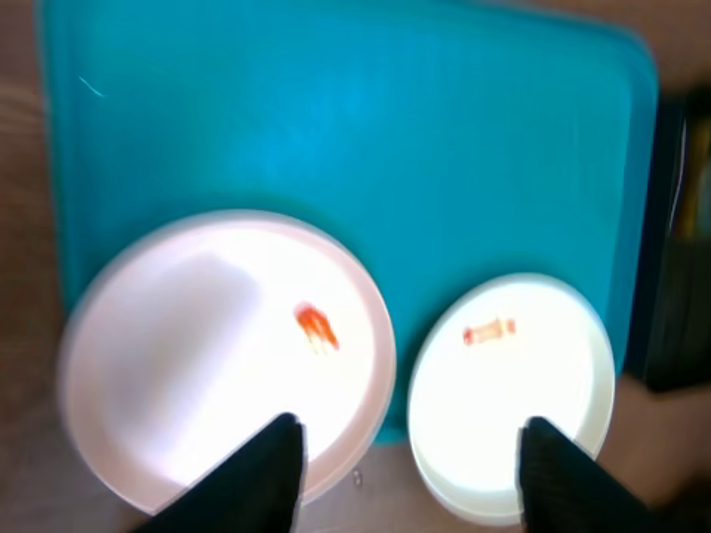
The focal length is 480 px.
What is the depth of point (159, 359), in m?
0.28
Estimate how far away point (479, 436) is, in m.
0.37
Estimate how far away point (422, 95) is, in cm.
31.9
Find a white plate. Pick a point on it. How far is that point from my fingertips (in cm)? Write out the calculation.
Where the fingertips would meet: at (407, 438), depth ~ 9.5 cm
White plate: at (191, 360), depth ~ 28.7 cm
Forward = object depth - fingertip depth = 28.7 - 9.5 = 19.2 cm
Right of the fingertips ~ -13.1 cm
Down from the fingertips ~ 2.2 cm
Total distance = sqrt(forward**2 + right**2 + down**2) = sqrt(19.2**2 + (-13.1)**2 + 2.2**2) = 23.3 cm
